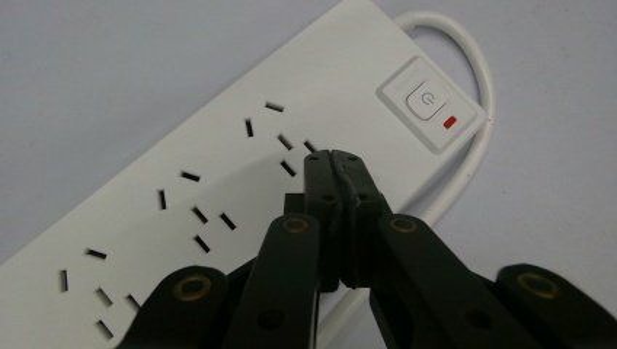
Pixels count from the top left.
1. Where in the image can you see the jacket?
I can't tell, because I don't see any jacket.
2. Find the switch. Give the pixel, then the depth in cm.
428,102, 13.4 centimetres
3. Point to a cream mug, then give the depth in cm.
I'd need a view that shows the cream mug, and this one doesn't.
